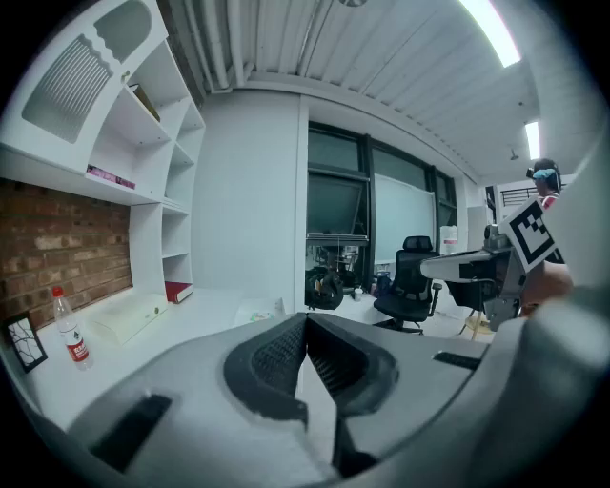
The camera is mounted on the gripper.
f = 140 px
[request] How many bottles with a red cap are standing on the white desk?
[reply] One
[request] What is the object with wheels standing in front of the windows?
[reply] A black office chair
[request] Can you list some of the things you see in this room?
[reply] Desk, shelves, bottle, picture frame, office chair, windows, brick wall, ceiling lights
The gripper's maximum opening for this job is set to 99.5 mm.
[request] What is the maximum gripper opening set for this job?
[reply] 99.5 mm
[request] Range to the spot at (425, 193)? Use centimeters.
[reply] Approximately 221.3 centimeters.
